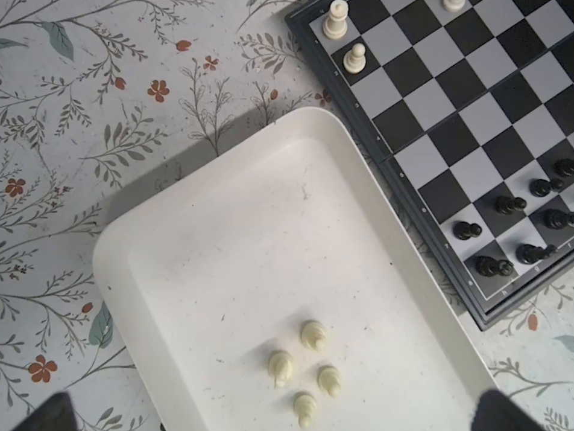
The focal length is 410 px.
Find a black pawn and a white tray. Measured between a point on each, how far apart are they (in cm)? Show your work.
Black pawn: at (464, 229), depth ≈ 27.8 cm
White tray: at (271, 244), depth ≈ 29.7 cm
Difference across the image ≈ 13.2 cm
Depth difference = 29.7 − 27.8 = 1.9 cm
Straight-line distance = √(difference across the image² + depth difference²) = √(13.2² + 1.9²) = 13.3 cm
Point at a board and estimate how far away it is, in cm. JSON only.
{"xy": [485, 90], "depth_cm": 29.3}
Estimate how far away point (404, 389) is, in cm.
28.1
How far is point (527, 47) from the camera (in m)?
0.298
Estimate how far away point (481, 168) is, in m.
0.285
